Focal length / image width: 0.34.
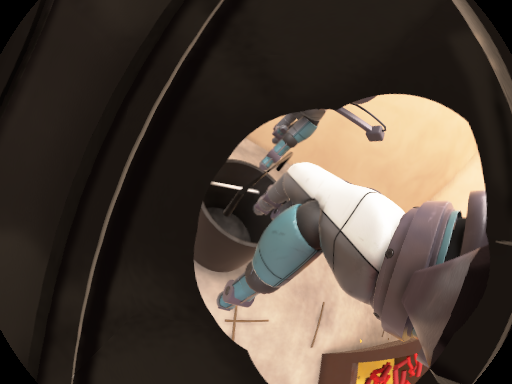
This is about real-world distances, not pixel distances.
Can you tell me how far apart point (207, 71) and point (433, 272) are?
0.048 meters

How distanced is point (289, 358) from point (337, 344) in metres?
0.323

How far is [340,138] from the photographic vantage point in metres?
1.208

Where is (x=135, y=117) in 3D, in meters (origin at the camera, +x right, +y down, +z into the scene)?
(-0.021, -0.013, 0.023)

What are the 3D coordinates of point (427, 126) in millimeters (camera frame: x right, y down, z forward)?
(1450, -554, 892)

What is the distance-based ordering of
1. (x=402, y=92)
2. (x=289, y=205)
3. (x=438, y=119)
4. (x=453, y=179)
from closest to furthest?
(x=402, y=92) → (x=289, y=205) → (x=438, y=119) → (x=453, y=179)

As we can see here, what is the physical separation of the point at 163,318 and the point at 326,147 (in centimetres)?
144.1

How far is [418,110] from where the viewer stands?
0.850 metres

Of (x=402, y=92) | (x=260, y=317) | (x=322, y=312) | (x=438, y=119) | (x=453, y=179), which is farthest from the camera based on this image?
(x=453, y=179)

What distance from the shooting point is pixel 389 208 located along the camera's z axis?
64 millimetres

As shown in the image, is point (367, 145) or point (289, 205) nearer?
point (289, 205)

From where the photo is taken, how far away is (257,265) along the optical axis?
0.110m

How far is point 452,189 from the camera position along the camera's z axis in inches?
40.51

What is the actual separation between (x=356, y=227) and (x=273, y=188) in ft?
0.409

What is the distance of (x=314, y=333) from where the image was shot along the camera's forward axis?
0.602 metres

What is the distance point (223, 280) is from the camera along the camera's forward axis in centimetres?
61.0

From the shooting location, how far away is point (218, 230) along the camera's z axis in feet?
1.375

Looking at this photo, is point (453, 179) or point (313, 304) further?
point (453, 179)

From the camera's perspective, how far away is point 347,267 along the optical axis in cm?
6.5

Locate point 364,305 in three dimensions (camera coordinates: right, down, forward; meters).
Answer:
(0.731, 0.765, 0.845)

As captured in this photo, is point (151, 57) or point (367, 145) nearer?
point (151, 57)

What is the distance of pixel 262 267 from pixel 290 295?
74.2 cm

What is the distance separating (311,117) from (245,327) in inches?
27.33
